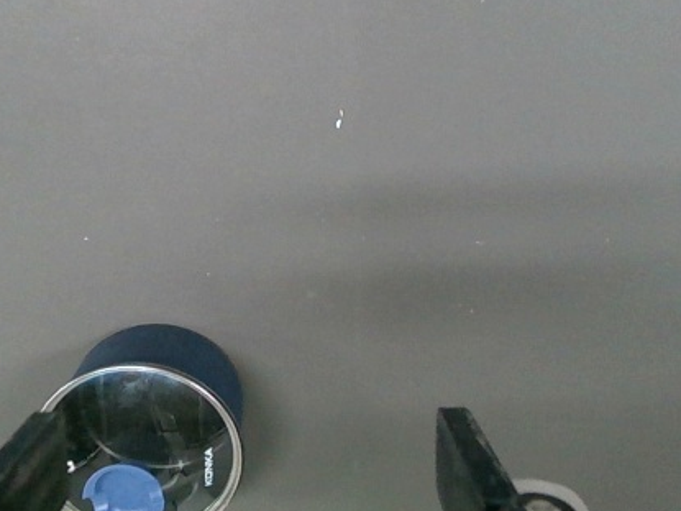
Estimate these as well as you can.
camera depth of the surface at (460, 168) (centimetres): 54.8
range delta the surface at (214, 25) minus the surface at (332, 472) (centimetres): -15.1
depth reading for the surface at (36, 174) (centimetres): 51.6
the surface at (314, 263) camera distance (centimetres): 56.5
